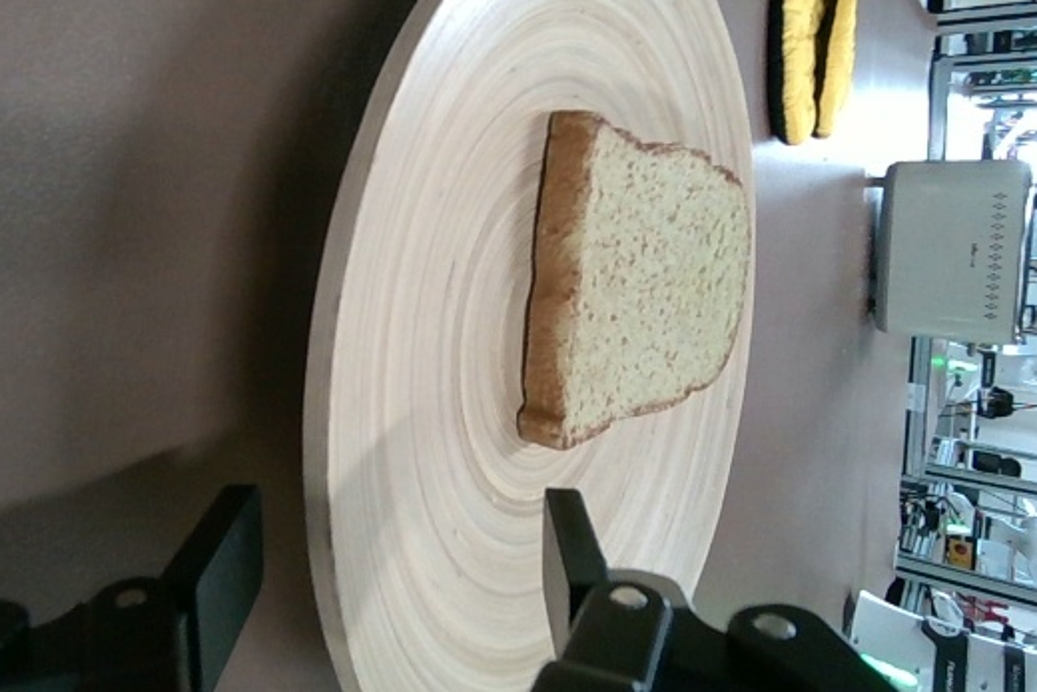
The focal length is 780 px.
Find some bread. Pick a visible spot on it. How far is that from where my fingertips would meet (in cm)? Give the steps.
Where the fingertips would meet: at (400, 554), depth ≈ 16.4 cm
Bread: at (645, 228), depth ≈ 29.8 cm
Forward = object depth - fingertip depth = 29.8 - 16.4 = 13.4 cm
Right of the fingertips ≈ 8.6 cm
Down from the fingertips ≈ -7.5 cm
Straight-line distance = √(forward² + right² + down²) = √(13.4² + 8.6² + (-7.5)²) = 17.6 cm
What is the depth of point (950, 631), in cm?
107.1
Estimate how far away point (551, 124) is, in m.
0.27
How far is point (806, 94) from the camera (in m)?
0.61
